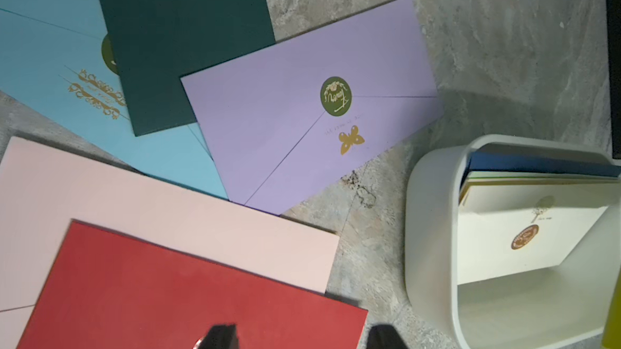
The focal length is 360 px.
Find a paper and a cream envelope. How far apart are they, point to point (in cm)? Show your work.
Paper: at (303, 108), depth: about 27.5 cm
Cream envelope: at (52, 187), depth: about 20.5 cm
Gap across the image: about 15.2 cm
Depth gap = 27.5 - 20.5 = 7.0 cm
Straight-line distance = sqrt(gap across the image^2 + depth gap^2) = sqrt(15.2^2 + 7.0^2) = 16.7 cm
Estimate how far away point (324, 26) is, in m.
0.288
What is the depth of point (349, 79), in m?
0.295
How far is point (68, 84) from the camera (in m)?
0.208
